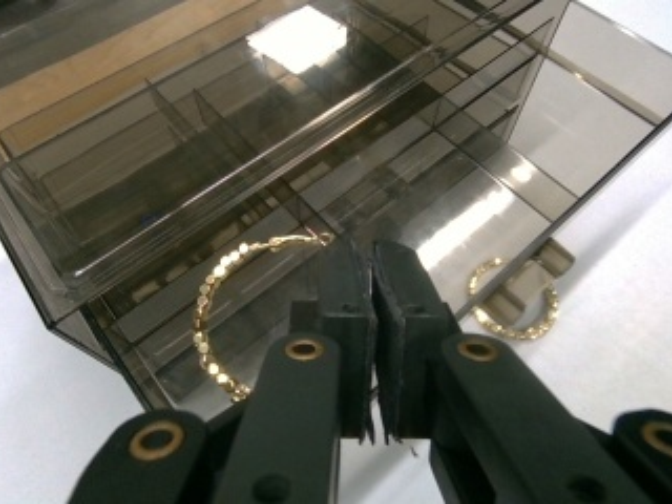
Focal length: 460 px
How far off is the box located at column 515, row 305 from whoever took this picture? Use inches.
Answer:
Around 5.4 in.
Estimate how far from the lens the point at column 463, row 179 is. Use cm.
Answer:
Around 26.9 cm.
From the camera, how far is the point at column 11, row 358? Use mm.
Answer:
Around 216 mm.
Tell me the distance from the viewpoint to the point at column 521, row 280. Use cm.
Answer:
Around 14.3 cm.
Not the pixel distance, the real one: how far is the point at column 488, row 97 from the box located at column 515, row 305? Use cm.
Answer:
Around 12.2 cm.
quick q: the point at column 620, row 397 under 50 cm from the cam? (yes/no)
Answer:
Yes.
